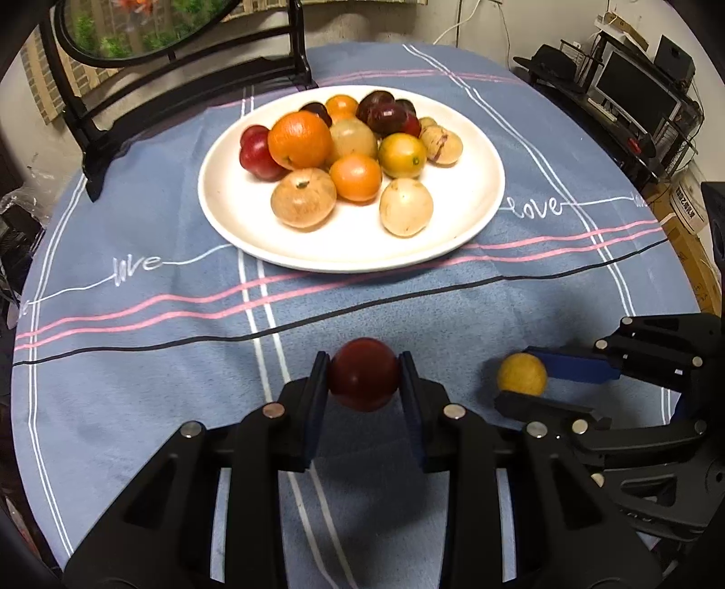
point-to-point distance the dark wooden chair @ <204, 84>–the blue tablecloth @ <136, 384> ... 37.1 cm
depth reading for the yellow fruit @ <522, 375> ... 11.2 cm
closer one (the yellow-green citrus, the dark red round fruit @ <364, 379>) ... the dark red round fruit
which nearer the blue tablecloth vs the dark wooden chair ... the blue tablecloth
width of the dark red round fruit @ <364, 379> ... 3.1 cm
